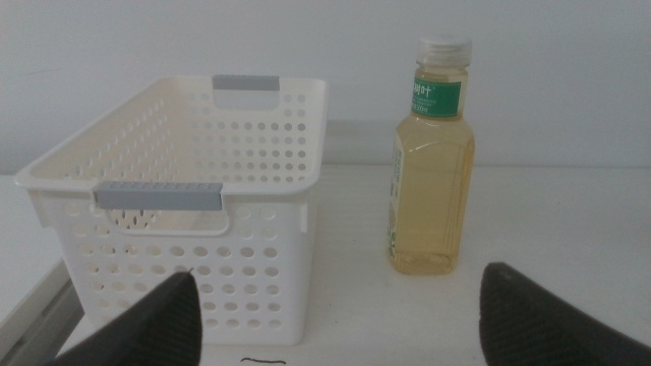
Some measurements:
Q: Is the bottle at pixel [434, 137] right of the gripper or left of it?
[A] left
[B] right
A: [B] right
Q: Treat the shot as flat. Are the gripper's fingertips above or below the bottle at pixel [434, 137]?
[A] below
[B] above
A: [A] below
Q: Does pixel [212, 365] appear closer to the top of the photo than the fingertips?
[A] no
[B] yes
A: [A] no
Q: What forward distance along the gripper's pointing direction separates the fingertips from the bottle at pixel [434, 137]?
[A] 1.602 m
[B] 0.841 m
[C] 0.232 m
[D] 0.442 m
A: [C] 0.232 m
